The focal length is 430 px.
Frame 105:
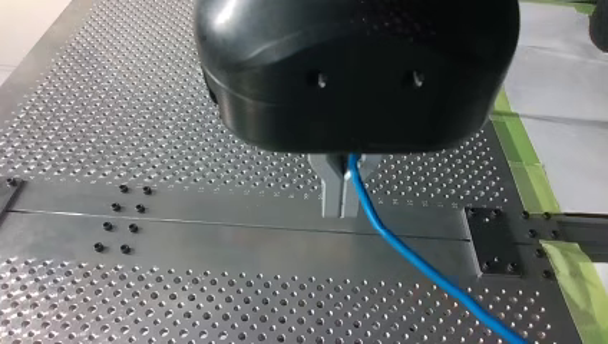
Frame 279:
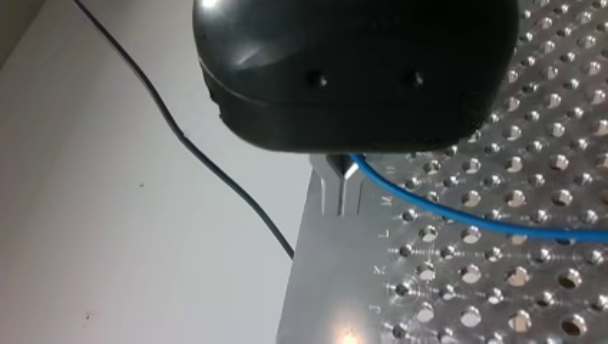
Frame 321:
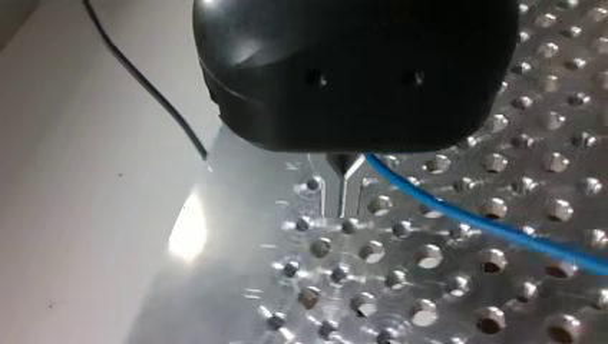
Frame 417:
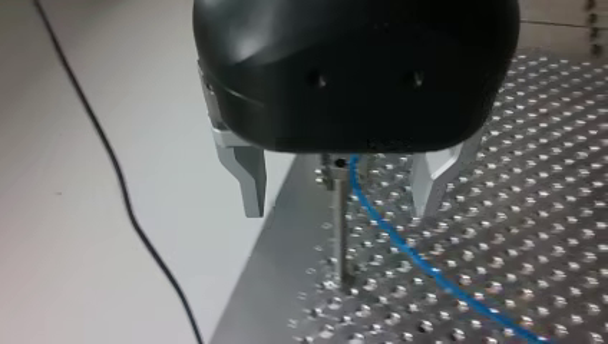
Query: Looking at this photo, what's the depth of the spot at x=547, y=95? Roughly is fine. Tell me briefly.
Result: Approximately 16 inches.
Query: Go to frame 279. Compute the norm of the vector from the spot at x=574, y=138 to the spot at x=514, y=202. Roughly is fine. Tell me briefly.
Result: ~2 inches
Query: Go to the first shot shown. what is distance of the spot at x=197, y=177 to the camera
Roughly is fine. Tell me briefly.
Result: Close to 23 inches.
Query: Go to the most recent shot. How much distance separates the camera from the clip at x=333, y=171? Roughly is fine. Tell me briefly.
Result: Its depth is about 8 inches.
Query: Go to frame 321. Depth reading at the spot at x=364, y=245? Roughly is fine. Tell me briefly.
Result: I'd say 6 inches.
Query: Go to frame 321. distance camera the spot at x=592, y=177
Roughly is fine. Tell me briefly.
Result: I'd estimate 6 inches.
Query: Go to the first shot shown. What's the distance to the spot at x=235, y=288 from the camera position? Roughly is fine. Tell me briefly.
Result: Depth: 19 inches.
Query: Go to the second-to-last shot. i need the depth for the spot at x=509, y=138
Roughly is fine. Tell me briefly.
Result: Approximately 7 inches.
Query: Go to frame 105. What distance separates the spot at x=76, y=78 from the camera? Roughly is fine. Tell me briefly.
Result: Somewhere near 28 inches.
